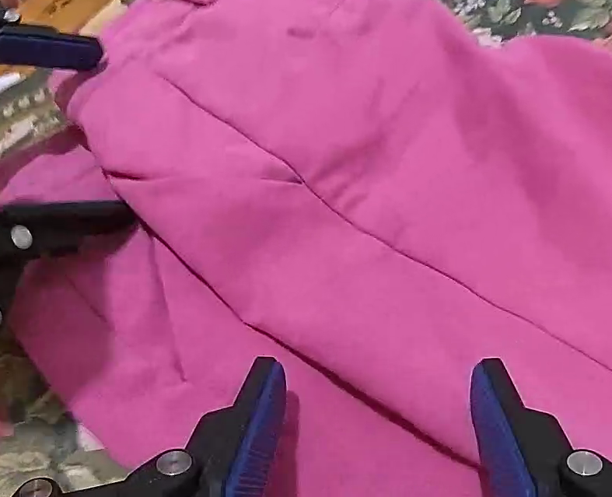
Q1. Report the depth value at the spot at (428,206). A rough figure will do.
A1. The spot at (428,206) sits about 6 inches away.

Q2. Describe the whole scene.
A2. A pink piece of clothing with seams and folds fills most of the view, lying over a floral-patterned fabric. Black and blue gripper fingers reach in from the bottom edge, and more dark gripper parts are at the left. A bit of wood-coloured surface shows in the upper left corner.

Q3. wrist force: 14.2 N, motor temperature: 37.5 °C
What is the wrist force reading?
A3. 14.2 N

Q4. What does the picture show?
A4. A pink garment with visible seams lies on a floral-patterned surface, with dark gripper fingers around it.

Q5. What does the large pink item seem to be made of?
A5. It seems to be made of woven fabric.

